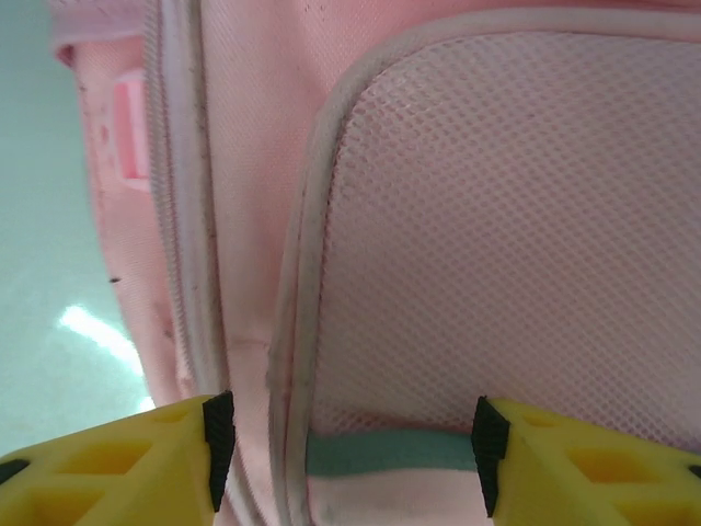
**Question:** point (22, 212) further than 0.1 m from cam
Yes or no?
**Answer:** yes

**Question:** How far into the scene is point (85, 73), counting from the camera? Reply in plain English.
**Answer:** The depth is 0.126 m.

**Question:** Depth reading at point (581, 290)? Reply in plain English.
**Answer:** Depth: 0.096 m.

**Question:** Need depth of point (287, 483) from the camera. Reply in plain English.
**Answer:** 0.106 m from the camera.

